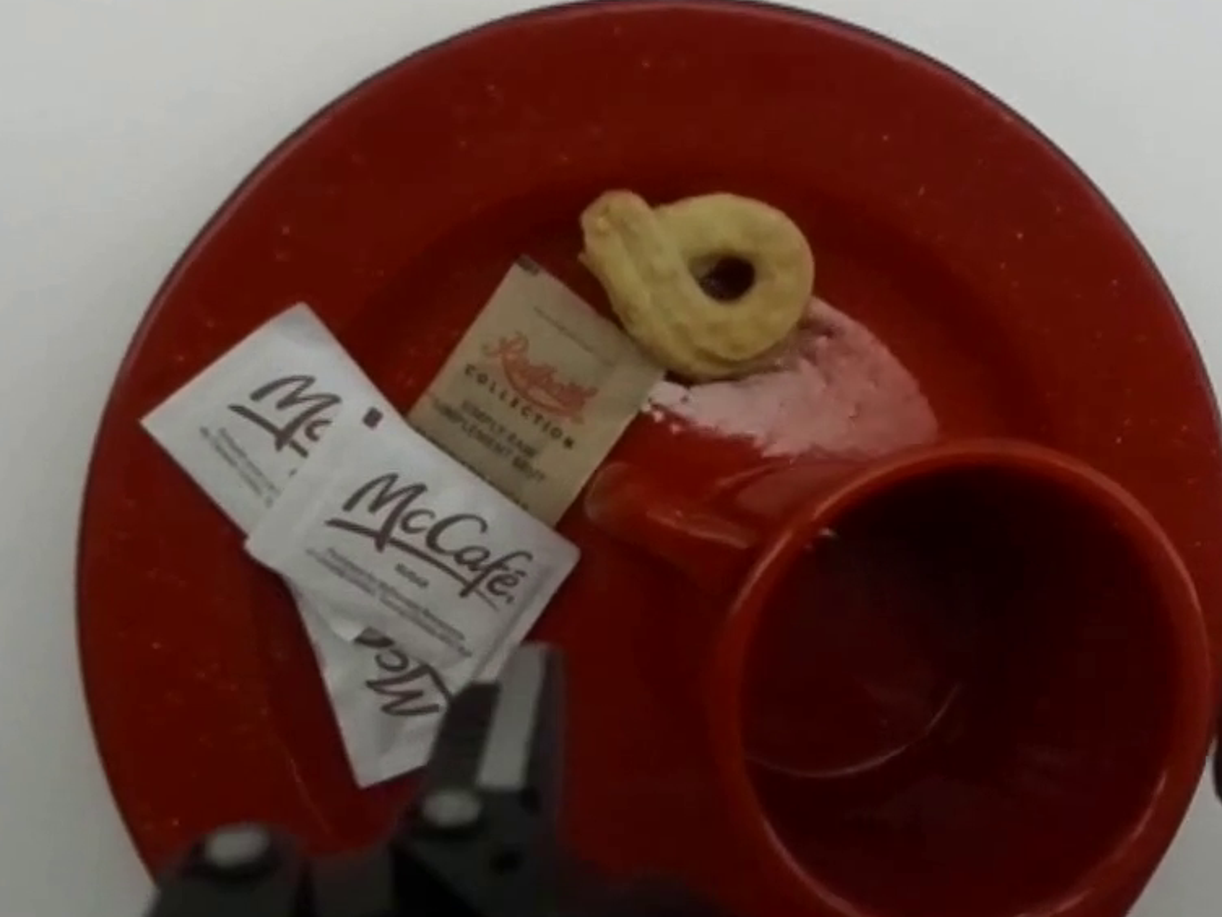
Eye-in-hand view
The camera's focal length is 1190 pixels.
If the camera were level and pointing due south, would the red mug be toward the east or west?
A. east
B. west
B. west
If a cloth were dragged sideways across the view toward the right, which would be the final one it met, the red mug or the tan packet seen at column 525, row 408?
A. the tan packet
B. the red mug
B. the red mug
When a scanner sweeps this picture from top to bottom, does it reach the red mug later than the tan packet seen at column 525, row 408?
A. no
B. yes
B. yes
